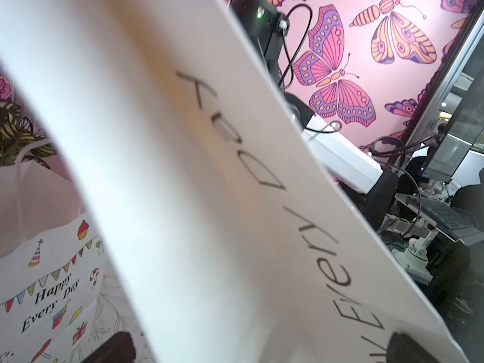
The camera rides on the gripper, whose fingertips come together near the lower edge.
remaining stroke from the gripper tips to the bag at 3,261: 0.13 meters
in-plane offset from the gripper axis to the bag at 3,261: Left 0.25 meters / down 0.07 meters
